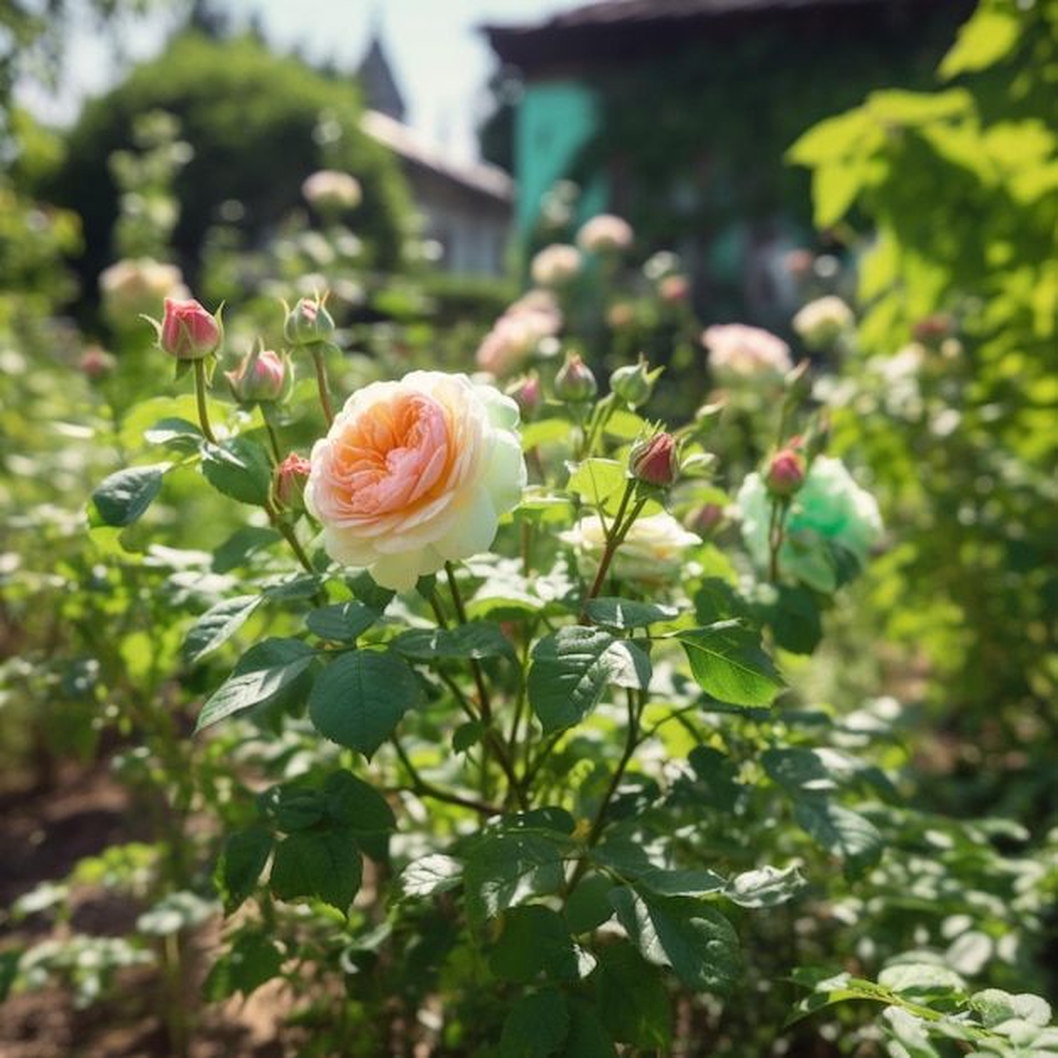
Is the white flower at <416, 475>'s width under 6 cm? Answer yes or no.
no
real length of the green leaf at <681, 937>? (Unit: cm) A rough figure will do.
6
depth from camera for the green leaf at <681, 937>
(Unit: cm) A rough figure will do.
67
